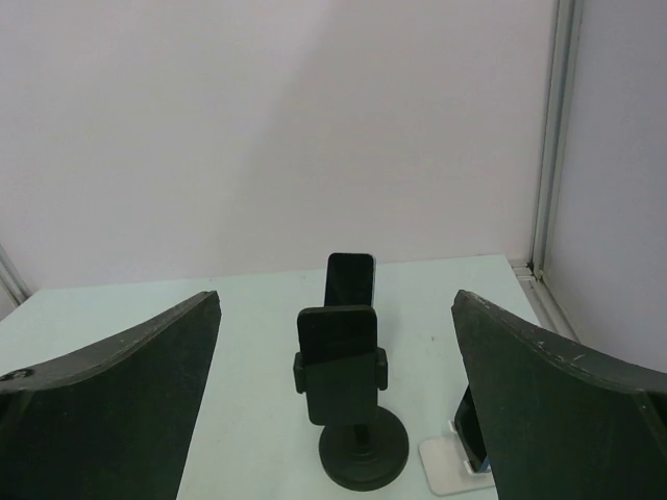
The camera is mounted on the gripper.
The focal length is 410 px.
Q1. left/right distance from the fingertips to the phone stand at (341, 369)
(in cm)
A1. 0.4 to the right

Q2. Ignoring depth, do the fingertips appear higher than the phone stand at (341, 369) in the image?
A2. yes

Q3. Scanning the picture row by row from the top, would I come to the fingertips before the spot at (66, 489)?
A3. yes

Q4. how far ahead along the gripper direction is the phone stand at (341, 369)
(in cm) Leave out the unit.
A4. 7.7

